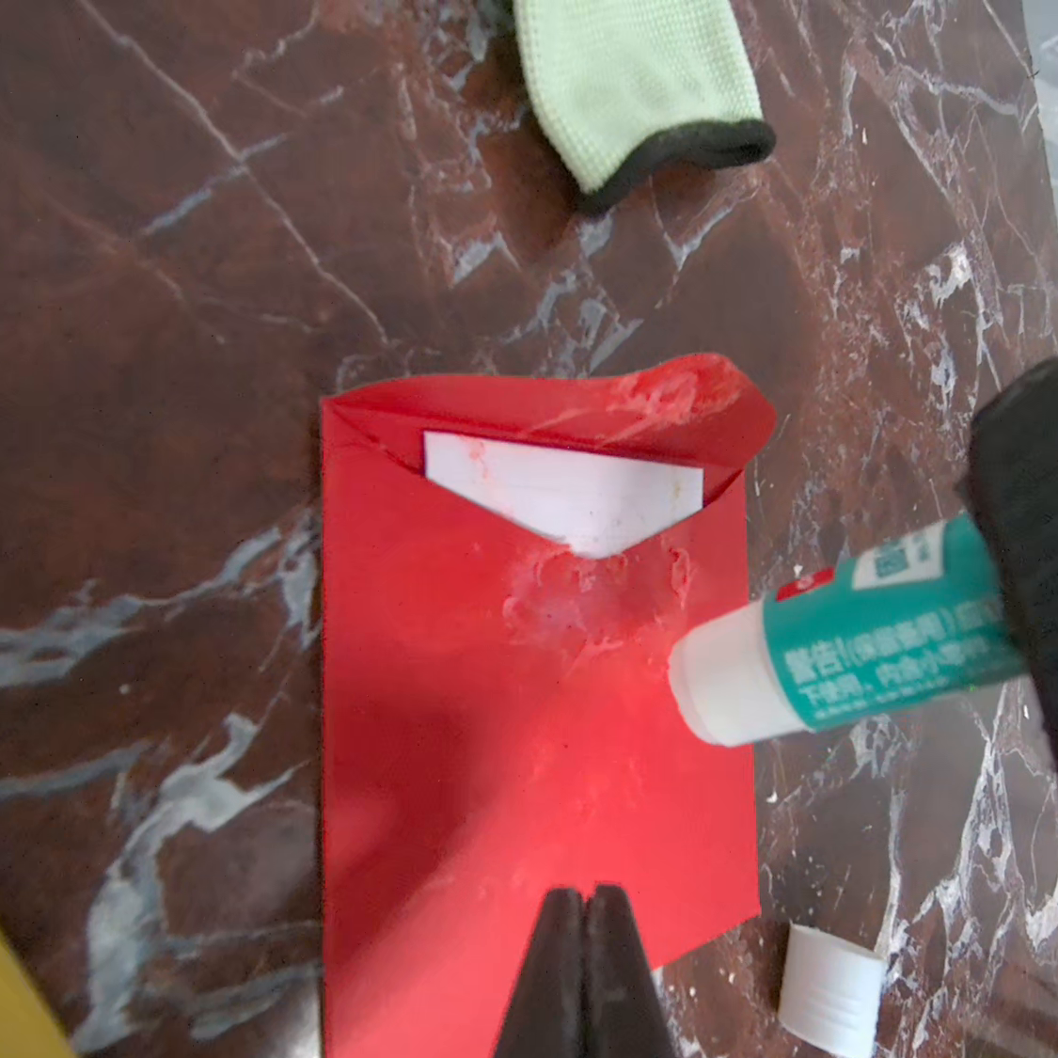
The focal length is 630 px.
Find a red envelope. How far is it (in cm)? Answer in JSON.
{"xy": [519, 763], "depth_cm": 12.1}
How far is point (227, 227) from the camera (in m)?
0.098
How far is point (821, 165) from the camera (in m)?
0.213
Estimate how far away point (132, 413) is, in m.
0.089
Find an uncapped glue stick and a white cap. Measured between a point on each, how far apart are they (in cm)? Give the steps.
Uncapped glue stick: pixel (842, 655), depth ~ 9.3 cm
White cap: pixel (829, 992), depth ~ 15.9 cm
Gap across the image ~ 9.1 cm
Depth gap = 15.9 - 9.3 = 6.6 cm
Distance = sqrt(gap across the image**2 + depth gap**2) = sqrt(9.1**2 + 6.6**2) = 11.2 cm
